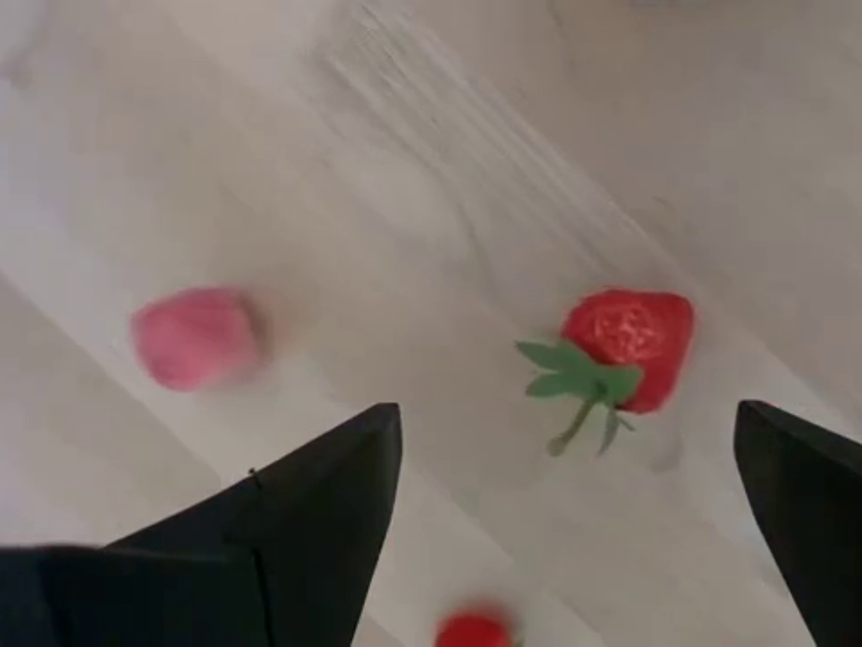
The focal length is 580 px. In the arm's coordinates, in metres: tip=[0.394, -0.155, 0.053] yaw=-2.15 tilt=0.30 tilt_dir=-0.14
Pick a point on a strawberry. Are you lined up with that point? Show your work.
Strawberry: at (625, 342)
Going straight down, the gripper lands at: (572, 388)
Gap right in the picture ≈ 0.013 m
Gap up in the picture ≈ 0.013 m
Picture right, in the arm's axes = (cos(yaw), sin(yaw)) = (cos(-2.15), sin(-2.15)) = (-0.547, -0.837)
Picture up, in the arm's axes = (-sin(yaw), cos(yaw)) = (0.837, -0.547)
Move = gap right × picture right + gap up × picture up = 0.013 × (-0.547, -0.837) + 0.013 × (0.837, -0.547) = (0.004, -0.018) m
New position = tip + move = (0.394, -0.155) + (0.004, -0.018) = (0.398, -0.173) m
Distance to move = √(0.004² + (-0.018)²) = 0.018 m
Lined up (within 0.02 m)? 0.018 < 0.02, so yes
